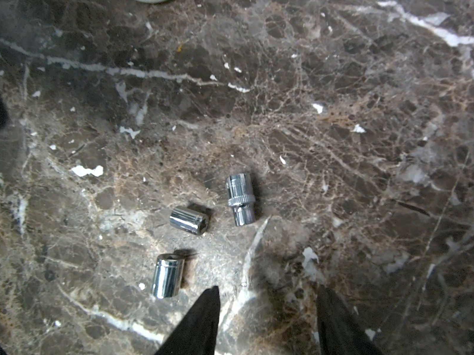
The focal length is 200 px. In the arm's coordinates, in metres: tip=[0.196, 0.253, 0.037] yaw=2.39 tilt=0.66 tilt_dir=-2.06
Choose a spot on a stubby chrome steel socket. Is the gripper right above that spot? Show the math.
Stubby chrome steel socket: pixel (239, 185)
Where the gripper would land: (275, 278)
Error right in the picture ≈ -0.019 m
Error up in the picture ≈ 0.052 m
Picture right, in the arm's axes = (cos(yaw), sin(yaw)) = (cos(2.39), sin(2.39)) = (-0.731, 0.683)
Picture up, in the arm's axes = (-sin(yaw), cos(yaw)) = (-0.683, -0.731)
Move = error right × picture right + error up × picture up = -0.019 × (-0.731, 0.683) + 0.052 × (-0.683, -0.731) = (-0.022, -0.051) m
Goal = tip + move = (0.196, 0.253) + (-0.022, -0.051) = (0.174, 0.202) m
Distance to move = √((-0.022)² + (-0.051)²) = 0.056 m
Lined up (within 0.02 m)? 0.056 ≥ 0.02, so no
